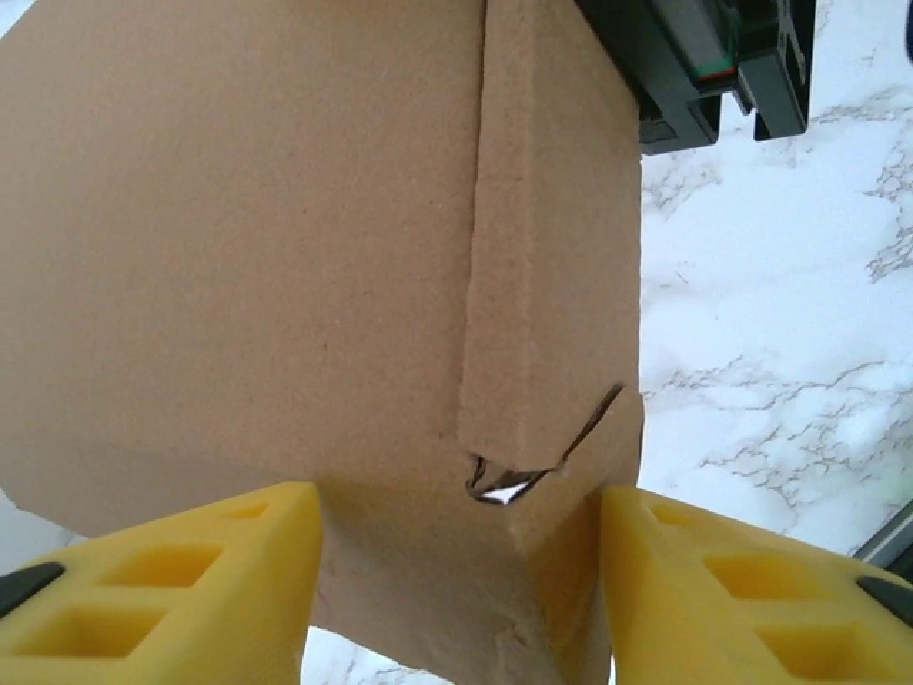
In the tool frame, the paper box @ (x=286, y=243) is offset from the fingertips by 3.3 centimetres to the left, 3.7 centimetres up and 3.1 centimetres forward.
